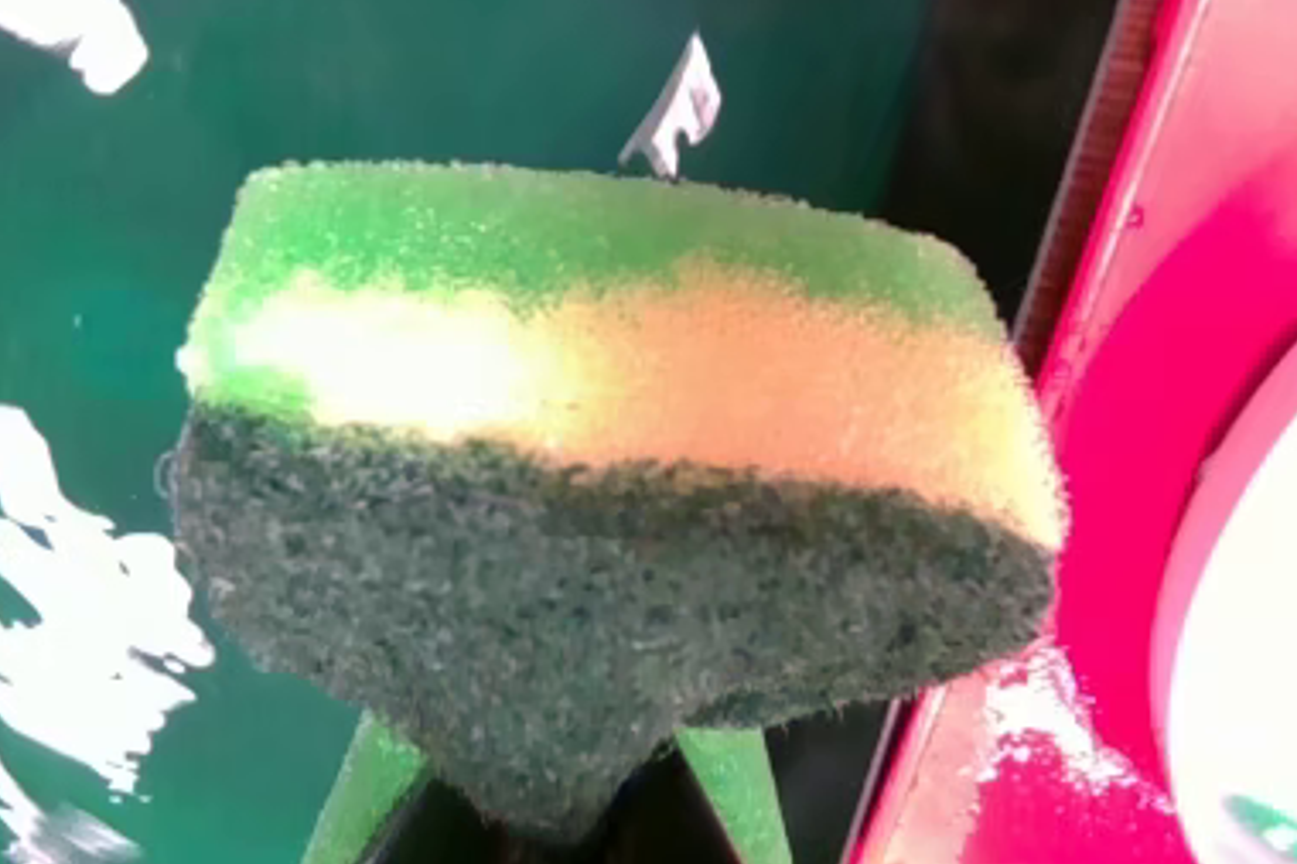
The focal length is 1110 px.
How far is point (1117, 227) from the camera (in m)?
0.179
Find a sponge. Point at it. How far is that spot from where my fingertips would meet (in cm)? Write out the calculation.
Where the fingertips would meet: pixel (555, 753), depth ≈ 9.5 cm
Sponge: pixel (619, 493), depth ≈ 5.9 cm
Ahead = object depth - fingertip depth = 5.9 - 9.5 = -3.6 cm
Right of the fingertips ≈ 0.4 cm
Down from the fingertips ≈ -2.7 cm
Distance = √(ahead² + right² + down²) = √((-3.6)² + 0.4² + (-2.7)²) = 4.5 cm
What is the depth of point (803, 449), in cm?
6.1
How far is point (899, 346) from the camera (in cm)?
6.6
